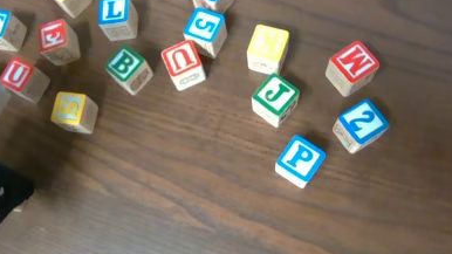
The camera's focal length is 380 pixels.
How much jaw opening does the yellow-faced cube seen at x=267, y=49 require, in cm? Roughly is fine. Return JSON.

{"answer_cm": 3}

